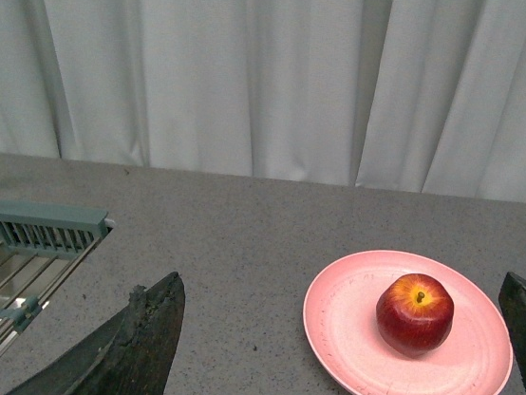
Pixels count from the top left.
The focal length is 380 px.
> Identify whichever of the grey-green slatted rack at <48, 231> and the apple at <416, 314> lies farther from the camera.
the grey-green slatted rack
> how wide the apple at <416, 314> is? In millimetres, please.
~82 mm
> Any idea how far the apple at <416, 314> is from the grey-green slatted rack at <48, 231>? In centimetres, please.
~59.1 cm
